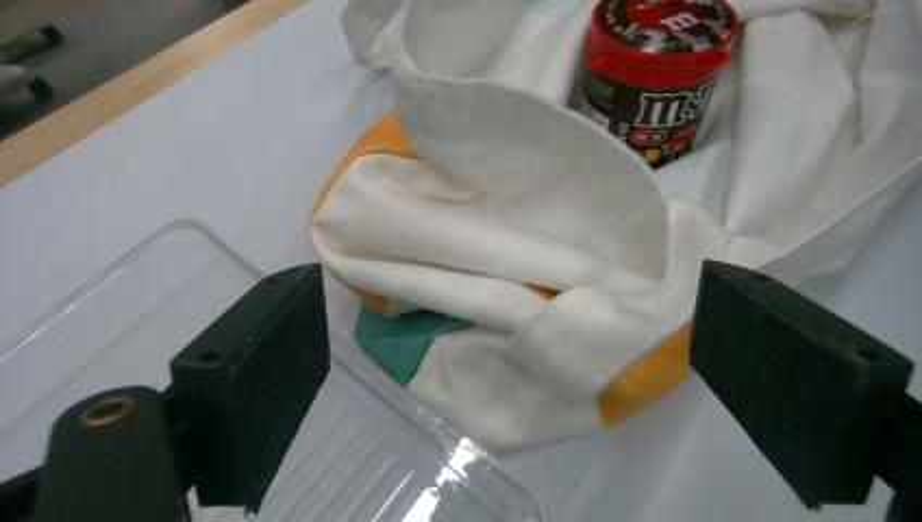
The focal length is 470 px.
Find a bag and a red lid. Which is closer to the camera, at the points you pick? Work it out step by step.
Bag: at (516, 246), depth ≈ 17.7 cm
Red lid: at (662, 40), depth ≈ 20.2 cm
Comparison: 17.7 < 20.2
Answer: bag
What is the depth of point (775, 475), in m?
0.171
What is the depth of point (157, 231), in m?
0.266
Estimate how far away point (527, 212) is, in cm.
18.9
